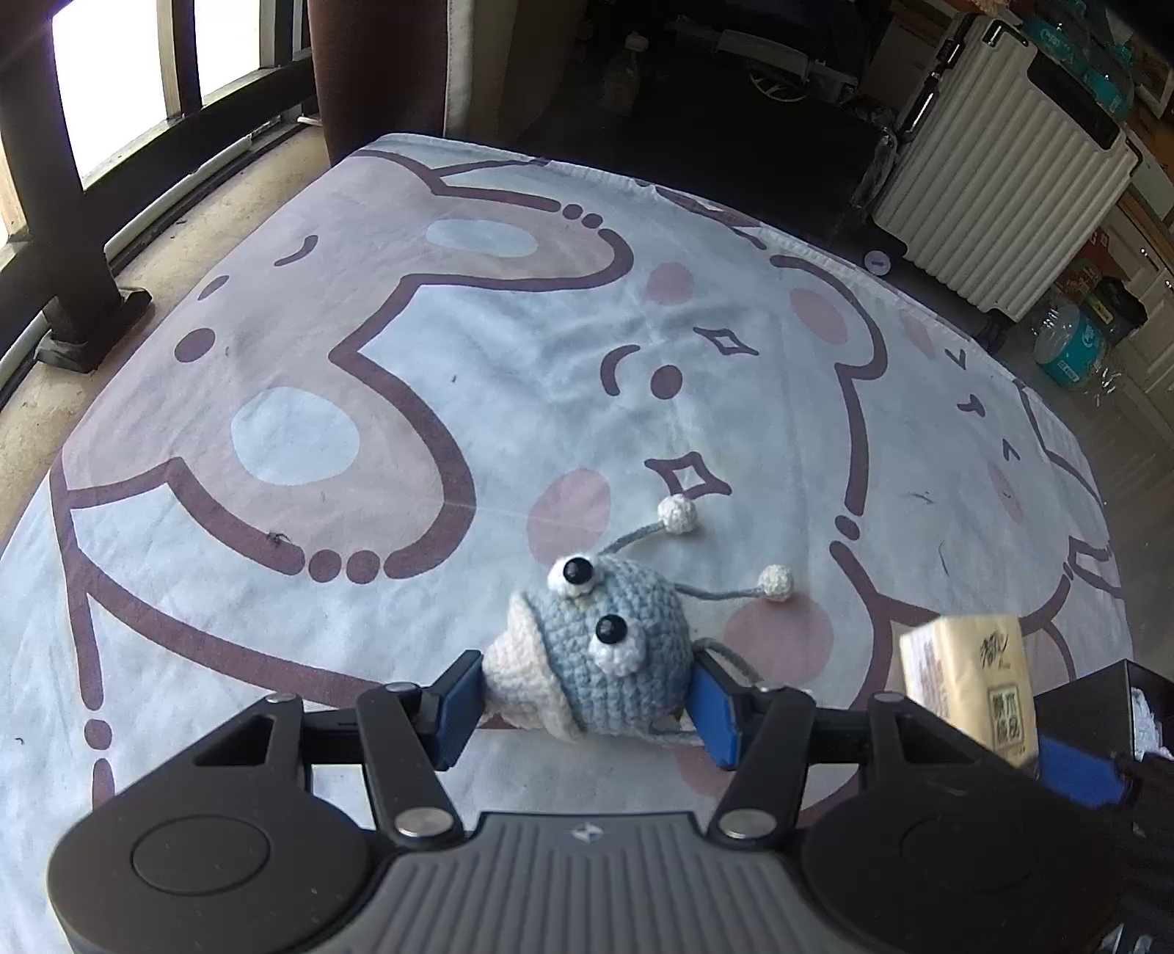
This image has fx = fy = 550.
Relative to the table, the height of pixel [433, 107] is 0.027m.
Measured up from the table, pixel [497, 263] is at 0.000m.
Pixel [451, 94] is 0.042m above the table.
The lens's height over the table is 0.176m.
